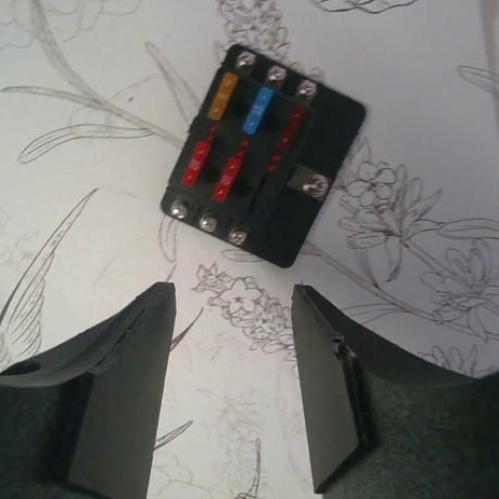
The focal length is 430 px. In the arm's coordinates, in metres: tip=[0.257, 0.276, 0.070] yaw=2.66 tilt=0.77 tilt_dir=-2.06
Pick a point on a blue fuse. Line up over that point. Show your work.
Blue fuse: at (253, 119)
Spot straight below the gripper: (228, 264)
Error right in the image ≈ 0.012 m
Error up in the image ≈ 0.065 m
Image right, in the arm's axes = (cos(yaw), sin(yaw)) = (cos(2.66), sin(2.66)) = (-0.886, 0.463)
Image up, in the arm's axes = (-sin(yaw), cos(yaw)) = (-0.463, -0.886)
Move = error right × image right + error up × image up = 0.012 × (-0.886, 0.463) + 0.065 × (-0.463, -0.886) = (-0.041, -0.052) m
New position = tip + move = (0.257, 0.276) + (-0.041, -0.052) = (0.216, 0.224) m
Distance to move = √((-0.041)² + (-0.052)²) = 0.066 m
Lined up before the move (within 0.02 m)? 0.066 ≥ 0.02, so no
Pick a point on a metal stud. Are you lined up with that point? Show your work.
Metal stud: at (179, 208)
Spot straight below the gripper: (228, 264)
Error right in the image ≈ -0.023 m
Error up in the image ≈ 0.029 m
Image right, in the arm's axes = (cos(yaw), sin(yaw)) = (cos(2.66), sin(2.66)) = (-0.886, 0.463)
Image up, in the arm's axes = (-sin(yaw), cos(yaw)) = (-0.463, -0.886)
Move = error right × image right + error up × image up = -0.023 × (-0.886, 0.463) + 0.029 × (-0.463, -0.886) = (0.007, -0.036) m
New position = tip + move = (0.257, 0.276) + (0.007, -0.036) = (0.264, 0.240) m
Distance to move = √(0.007² + (-0.036)²) = 0.037 m
Lined up (within 0.02 m)? 0.037 ≥ 0.02, so no
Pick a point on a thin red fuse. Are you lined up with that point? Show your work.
Thin red fuse: at (227, 180)
Spot straight below the gripper: (228, 264)
Error right in the image ≈ 0.002 m
Error up in the image ≈ 0.040 m
Image right, in the arm's axes = (cos(yaw), sin(yaw)) = (cos(2.66), sin(2.66)) = (-0.886, 0.463)
Image up, in the arm's axes = (-sin(yaw), cos(yaw)) = (-0.463, -0.886)
Move = error right × image right + error up × image up = 0.002 × (-0.886, 0.463) + 0.040 × (-0.463, -0.886) = (-0.020, -0.035) m
New position = tip + move = (0.257, 0.276) + (-0.020, -0.035) = (0.237, 0.241) m
Distance to move = √((-0.020)² + (-0.035)²) = 0.040 m
Lined up (within 0.02 m)? 0.040 ≥ 0.02, so no
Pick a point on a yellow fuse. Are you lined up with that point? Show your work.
Yellow fuse: at (230, 79)
Spot straight below the gripper: (228, 264)
Error right in the image ≈ 0.003 m
Error up in the image ≈ 0.081 m
Image right, in the arm's axes = (cos(yaw), sin(yaw)) = (cos(2.66), sin(2.66)) = (-0.886, 0.463)
Image up, in the arm's axes = (-sin(yaw), cos(yaw)) = (-0.463, -0.886)
Move = error right × image right + error up × image up = 0.003 × (-0.886, 0.463) + 0.081 × (-0.463, -0.886) = (-0.040, -0.070) m
New position = tip + move = (0.257, 0.276) + (-0.040, -0.070) = (0.217, 0.206) m
Distance to move = √((-0.040)² + (-0.070)²) = 0.081 m
Lined up (within 0.02 m)? 0.081 ≥ 0.02, so no
